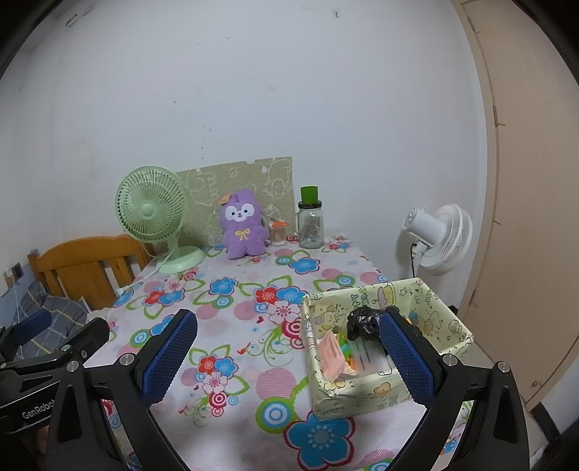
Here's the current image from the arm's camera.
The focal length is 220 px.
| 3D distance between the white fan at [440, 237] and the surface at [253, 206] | 27 inches |
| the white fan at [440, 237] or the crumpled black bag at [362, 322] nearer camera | The crumpled black bag |
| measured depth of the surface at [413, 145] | 29 inches |
